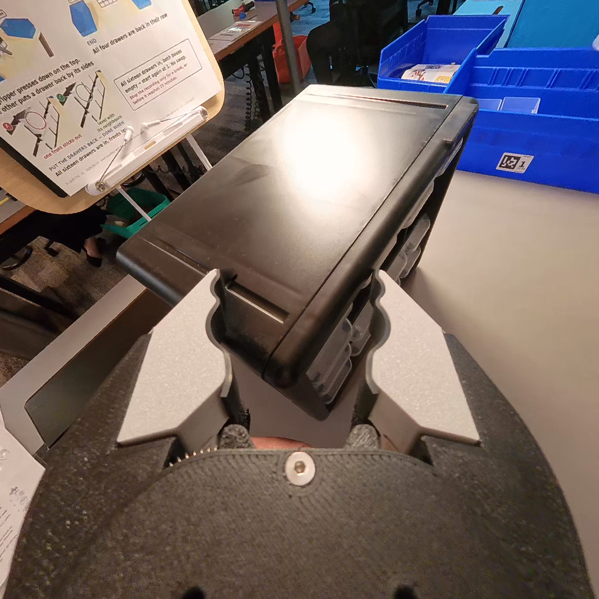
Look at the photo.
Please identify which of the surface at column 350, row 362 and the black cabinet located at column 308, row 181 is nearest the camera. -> The black cabinet located at column 308, row 181.
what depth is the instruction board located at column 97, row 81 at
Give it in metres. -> 0.307 m.
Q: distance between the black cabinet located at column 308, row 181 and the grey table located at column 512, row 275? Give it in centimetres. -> 33.4 cm.
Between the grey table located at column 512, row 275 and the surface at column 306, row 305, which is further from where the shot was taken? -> The grey table located at column 512, row 275.
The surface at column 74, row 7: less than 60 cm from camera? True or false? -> True.
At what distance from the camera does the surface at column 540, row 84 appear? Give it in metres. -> 0.456 m.
